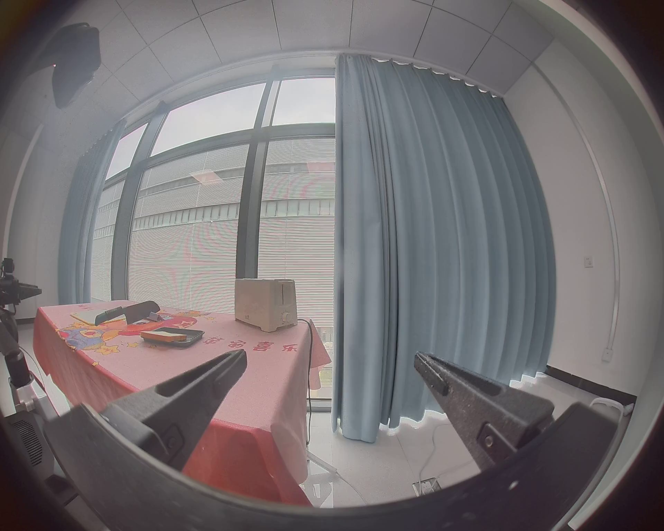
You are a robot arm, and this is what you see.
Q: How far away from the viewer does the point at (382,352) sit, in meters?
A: 0.783 m
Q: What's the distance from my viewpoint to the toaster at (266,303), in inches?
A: 20.5 in
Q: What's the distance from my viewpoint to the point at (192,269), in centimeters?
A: 110.7 cm
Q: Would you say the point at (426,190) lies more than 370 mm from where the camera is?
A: Yes
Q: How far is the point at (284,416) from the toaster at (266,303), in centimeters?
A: 36.5 cm
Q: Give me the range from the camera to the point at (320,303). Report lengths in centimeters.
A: 107.9 cm
